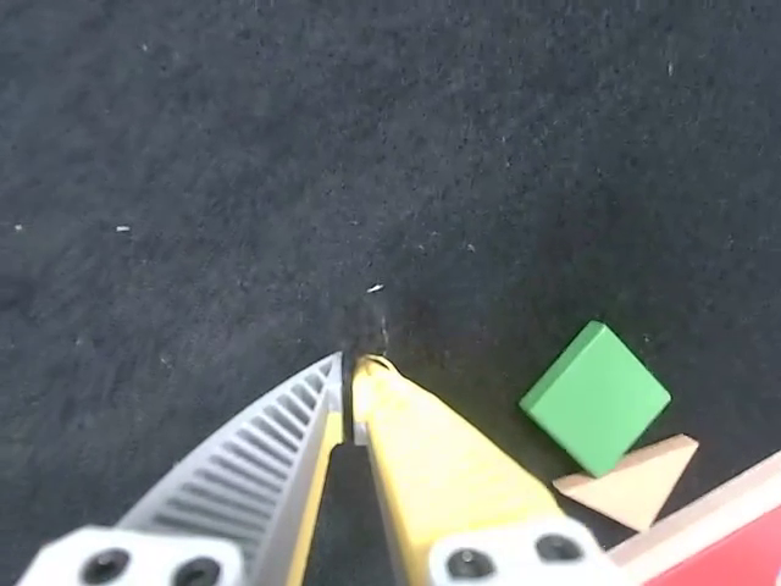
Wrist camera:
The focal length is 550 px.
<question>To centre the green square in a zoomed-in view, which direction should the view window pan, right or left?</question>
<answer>right</answer>
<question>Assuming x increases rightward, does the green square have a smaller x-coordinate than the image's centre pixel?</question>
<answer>no</answer>
